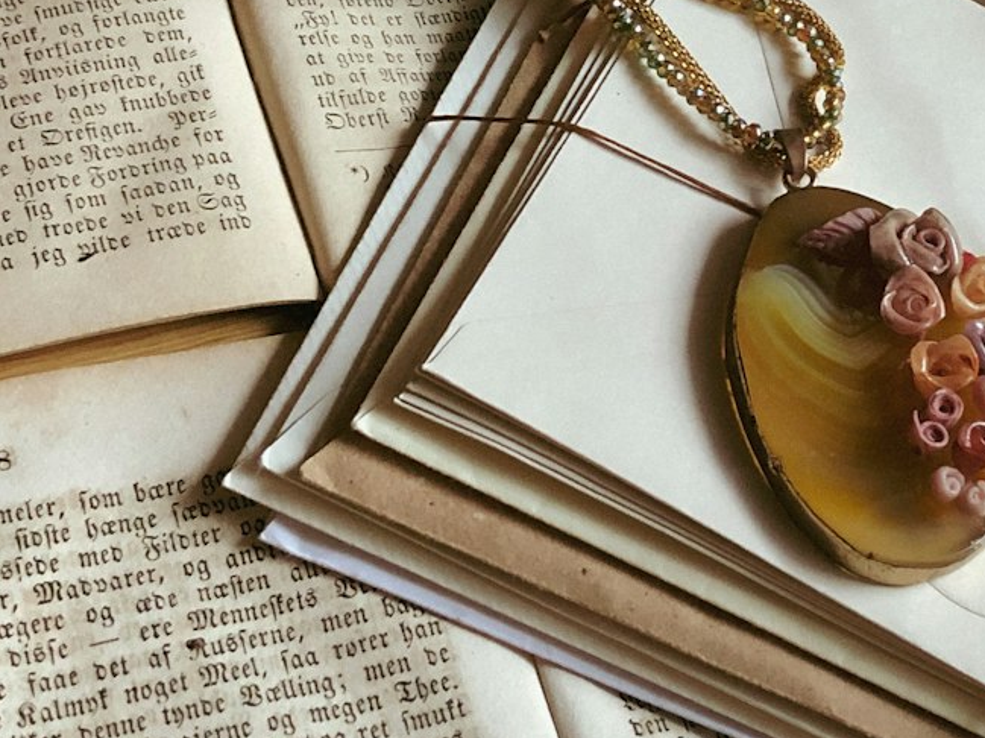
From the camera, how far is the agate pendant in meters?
0.441 meters

